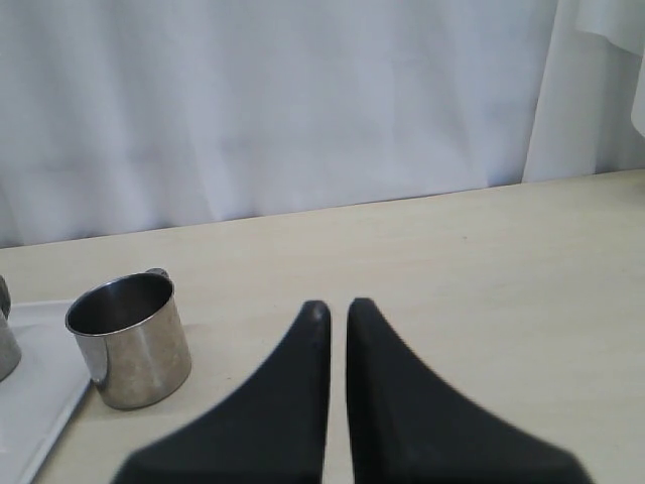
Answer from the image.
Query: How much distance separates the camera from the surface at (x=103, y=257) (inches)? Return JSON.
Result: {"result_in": 25.7}
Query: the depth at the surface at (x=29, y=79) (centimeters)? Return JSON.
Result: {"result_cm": 60.8}
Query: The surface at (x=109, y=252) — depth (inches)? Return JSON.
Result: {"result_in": 26.3}
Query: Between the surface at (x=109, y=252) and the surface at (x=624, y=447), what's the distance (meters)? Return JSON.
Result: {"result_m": 0.599}
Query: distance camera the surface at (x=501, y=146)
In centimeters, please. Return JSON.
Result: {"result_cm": 70.8}
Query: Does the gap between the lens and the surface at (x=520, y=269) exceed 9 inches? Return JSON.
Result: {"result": true}
